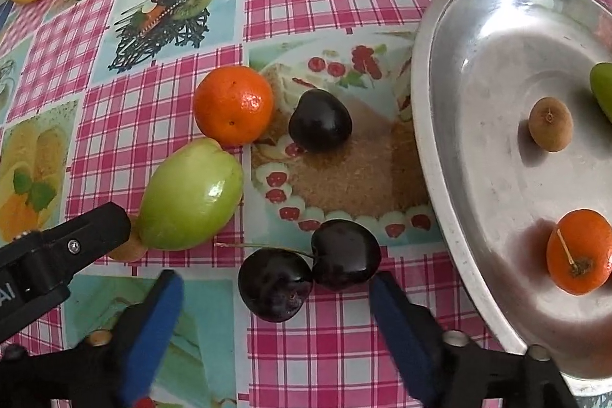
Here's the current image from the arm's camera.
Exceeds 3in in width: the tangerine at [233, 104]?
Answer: no
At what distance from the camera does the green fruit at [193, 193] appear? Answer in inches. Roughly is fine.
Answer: 5in
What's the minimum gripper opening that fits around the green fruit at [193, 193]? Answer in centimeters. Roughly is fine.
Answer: 4cm
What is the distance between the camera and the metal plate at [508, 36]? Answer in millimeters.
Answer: 133mm
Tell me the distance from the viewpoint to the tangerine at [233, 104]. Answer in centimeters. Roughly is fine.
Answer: 13cm
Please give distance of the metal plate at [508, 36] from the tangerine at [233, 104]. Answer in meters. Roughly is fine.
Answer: 0.17m
